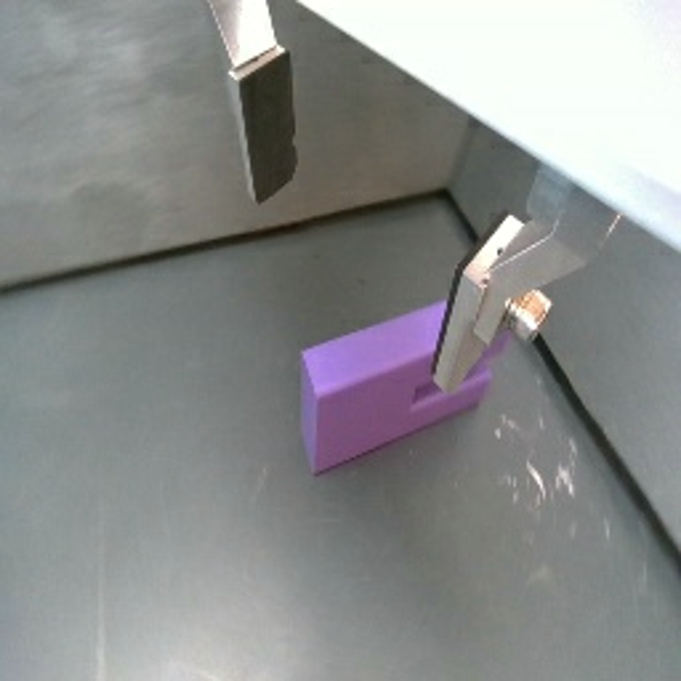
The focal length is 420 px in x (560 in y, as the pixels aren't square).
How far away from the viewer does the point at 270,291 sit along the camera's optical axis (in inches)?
10.52

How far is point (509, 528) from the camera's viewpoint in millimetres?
198

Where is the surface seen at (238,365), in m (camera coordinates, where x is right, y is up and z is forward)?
(-0.054, -0.011, 0.237)

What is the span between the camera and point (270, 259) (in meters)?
0.282

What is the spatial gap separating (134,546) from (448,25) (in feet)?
0.631

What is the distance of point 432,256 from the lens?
0.293 m

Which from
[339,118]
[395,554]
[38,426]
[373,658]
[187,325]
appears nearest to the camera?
[373,658]

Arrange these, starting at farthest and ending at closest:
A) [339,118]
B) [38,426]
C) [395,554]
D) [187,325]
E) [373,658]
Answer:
[339,118] > [187,325] > [38,426] > [395,554] > [373,658]

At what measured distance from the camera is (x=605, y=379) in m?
0.222

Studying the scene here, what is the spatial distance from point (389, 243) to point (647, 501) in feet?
0.609

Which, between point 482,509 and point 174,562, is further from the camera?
point 482,509

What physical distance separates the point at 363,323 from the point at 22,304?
0.208m

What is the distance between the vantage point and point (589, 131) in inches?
2.34

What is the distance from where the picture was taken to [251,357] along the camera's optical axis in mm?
240

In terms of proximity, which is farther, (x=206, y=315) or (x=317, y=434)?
(x=206, y=315)

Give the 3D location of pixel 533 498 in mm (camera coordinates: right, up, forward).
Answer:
(101, -60, 207)

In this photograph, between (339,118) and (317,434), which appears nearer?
(317,434)

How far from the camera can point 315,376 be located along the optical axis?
0.171m

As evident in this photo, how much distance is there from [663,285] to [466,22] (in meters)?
0.209

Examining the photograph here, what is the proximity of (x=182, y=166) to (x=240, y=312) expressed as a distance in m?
0.083

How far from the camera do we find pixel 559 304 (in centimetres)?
24.6

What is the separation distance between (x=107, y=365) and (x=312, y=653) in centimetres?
15.9

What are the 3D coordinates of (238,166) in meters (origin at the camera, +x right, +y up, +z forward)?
(-0.063, 0.087, 0.276)
